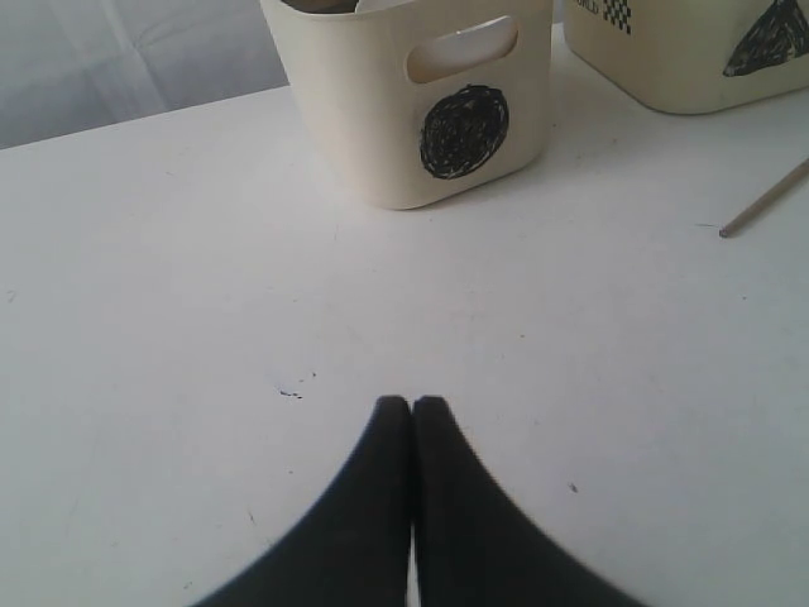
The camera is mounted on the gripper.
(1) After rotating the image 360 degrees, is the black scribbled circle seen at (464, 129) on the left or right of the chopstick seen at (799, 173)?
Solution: left
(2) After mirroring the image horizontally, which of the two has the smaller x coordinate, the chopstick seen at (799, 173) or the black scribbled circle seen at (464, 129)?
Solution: the chopstick
